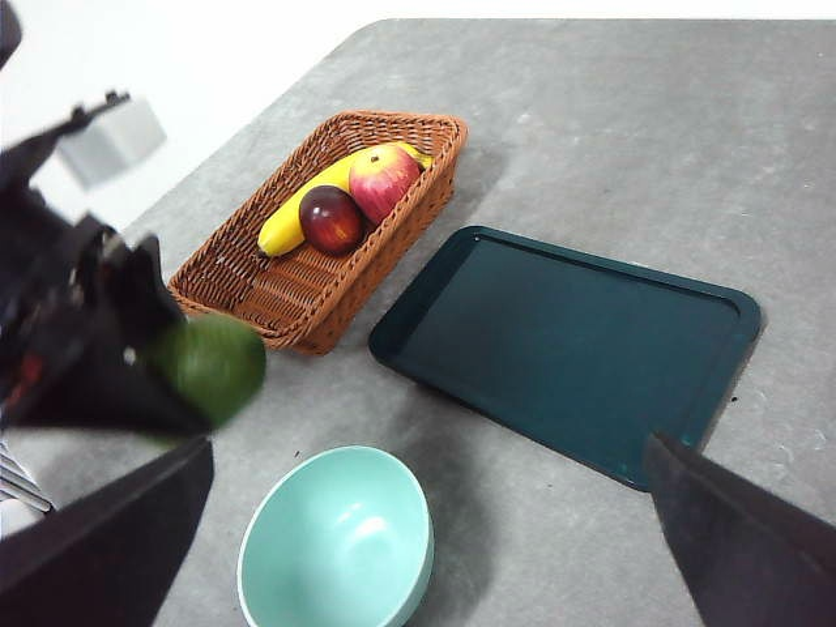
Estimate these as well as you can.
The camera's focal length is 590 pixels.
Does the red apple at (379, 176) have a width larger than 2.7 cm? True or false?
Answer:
True
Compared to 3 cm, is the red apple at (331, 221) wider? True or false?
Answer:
True
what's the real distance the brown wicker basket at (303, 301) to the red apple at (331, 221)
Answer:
~8.0 cm
